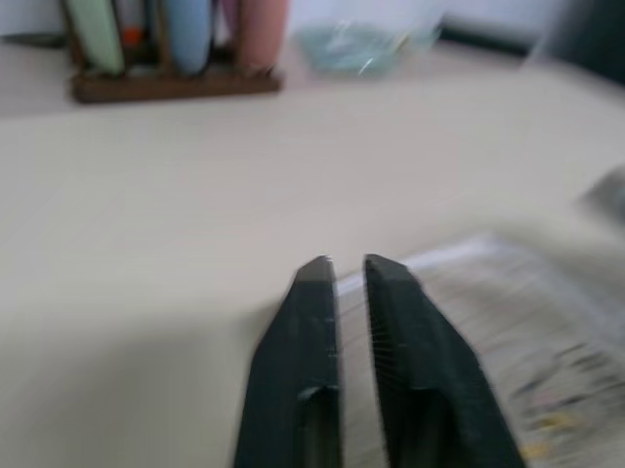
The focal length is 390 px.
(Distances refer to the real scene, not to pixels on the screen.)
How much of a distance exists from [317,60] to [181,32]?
0.22 meters

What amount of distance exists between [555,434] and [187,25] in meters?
0.41

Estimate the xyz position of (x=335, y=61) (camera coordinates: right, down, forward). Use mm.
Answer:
(31, -239, 530)

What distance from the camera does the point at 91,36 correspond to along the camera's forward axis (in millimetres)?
332

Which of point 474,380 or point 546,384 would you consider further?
point 546,384

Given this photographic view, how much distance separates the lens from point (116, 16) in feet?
1.10

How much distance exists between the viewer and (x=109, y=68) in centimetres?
36.5

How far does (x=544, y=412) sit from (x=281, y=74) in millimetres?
460

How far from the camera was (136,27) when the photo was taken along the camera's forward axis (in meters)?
0.41

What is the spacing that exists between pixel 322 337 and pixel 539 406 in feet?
0.62

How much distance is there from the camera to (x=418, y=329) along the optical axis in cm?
6.8

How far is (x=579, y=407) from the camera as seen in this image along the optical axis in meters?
0.20

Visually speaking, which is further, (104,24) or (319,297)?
(104,24)

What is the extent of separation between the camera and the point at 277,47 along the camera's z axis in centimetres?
40.6

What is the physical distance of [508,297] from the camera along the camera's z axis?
0.814ft

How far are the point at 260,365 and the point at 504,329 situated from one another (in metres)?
0.21

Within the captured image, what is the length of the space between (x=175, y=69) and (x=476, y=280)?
0.34m

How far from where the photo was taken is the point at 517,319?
9.30 inches

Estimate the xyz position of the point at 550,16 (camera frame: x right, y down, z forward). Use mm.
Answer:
(545, -505, 878)

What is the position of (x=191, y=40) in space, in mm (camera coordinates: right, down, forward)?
(-116, -187, 366)

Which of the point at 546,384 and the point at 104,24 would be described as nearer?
the point at 546,384

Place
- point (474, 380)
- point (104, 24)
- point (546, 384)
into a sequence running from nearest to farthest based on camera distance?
point (474, 380)
point (546, 384)
point (104, 24)

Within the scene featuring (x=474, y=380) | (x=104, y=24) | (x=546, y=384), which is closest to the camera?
(x=474, y=380)
